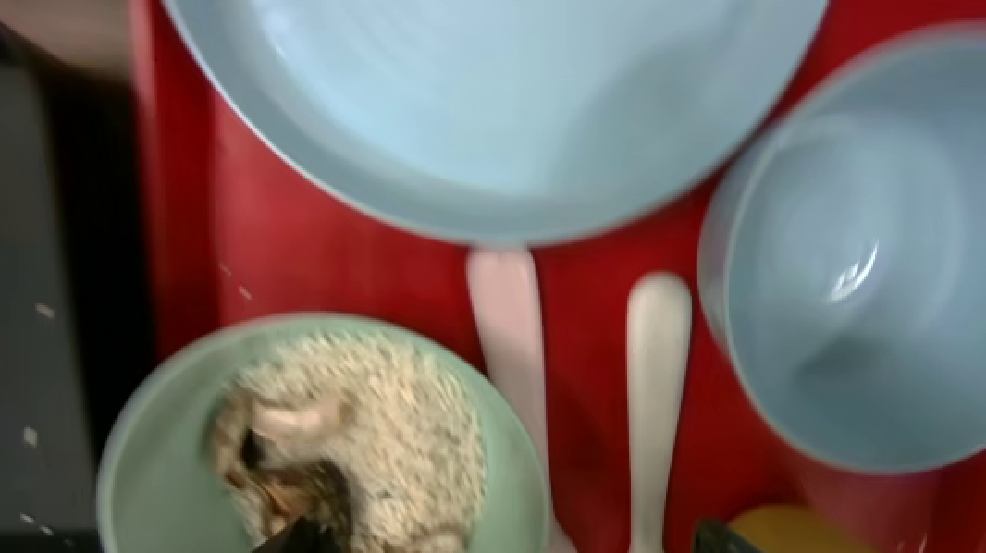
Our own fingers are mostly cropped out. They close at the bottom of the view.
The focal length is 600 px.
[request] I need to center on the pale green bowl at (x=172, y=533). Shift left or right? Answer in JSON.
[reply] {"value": "left"}
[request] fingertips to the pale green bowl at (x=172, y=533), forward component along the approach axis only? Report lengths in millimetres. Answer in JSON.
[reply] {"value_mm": 62}
